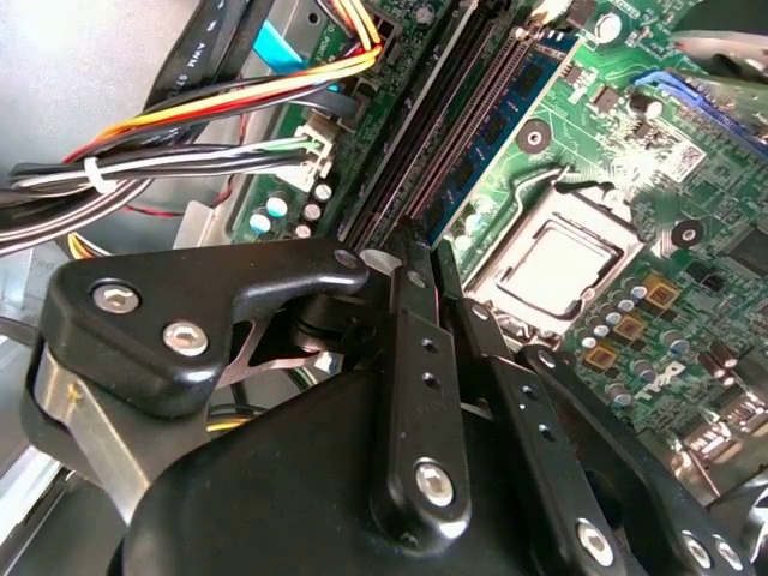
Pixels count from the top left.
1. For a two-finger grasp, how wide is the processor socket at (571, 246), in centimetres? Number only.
5.5
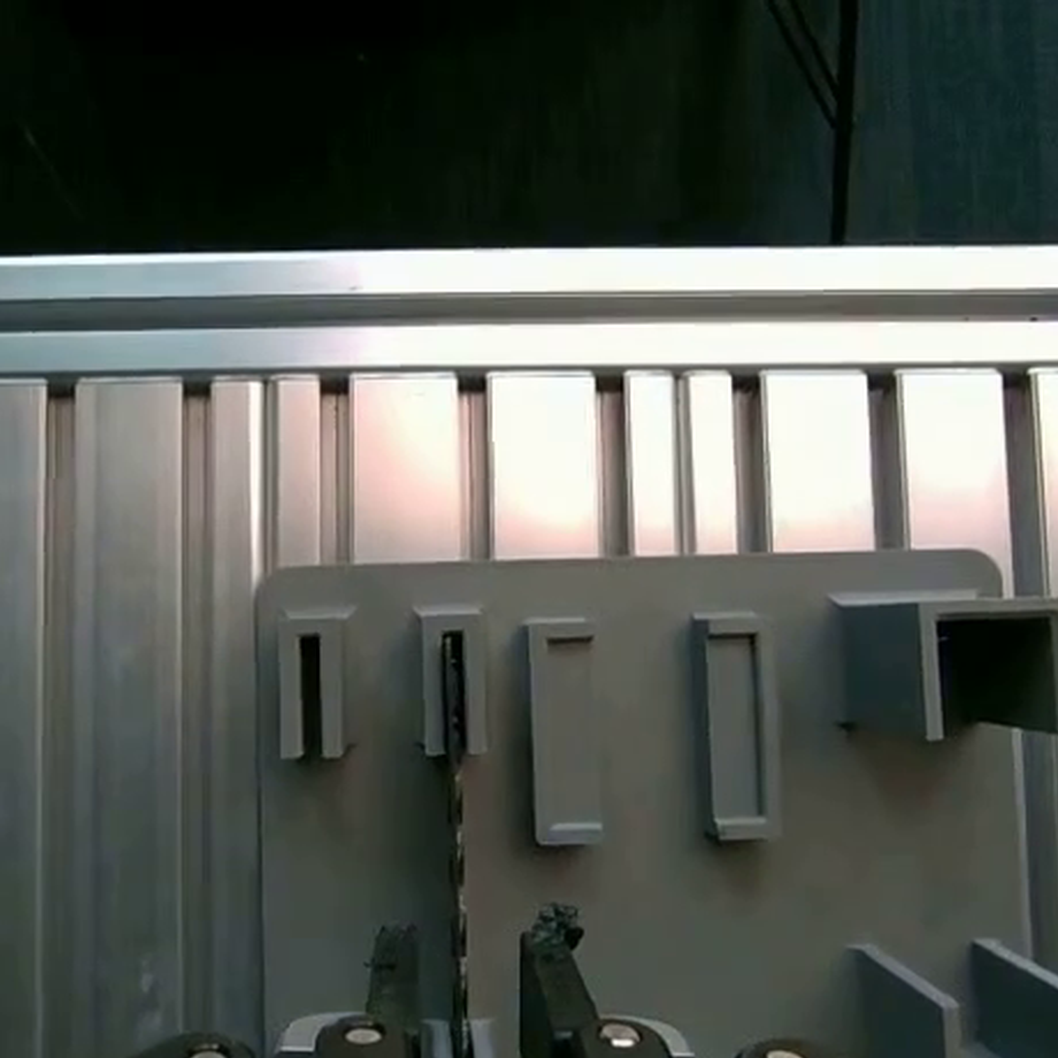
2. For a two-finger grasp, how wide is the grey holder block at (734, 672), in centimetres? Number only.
2.0
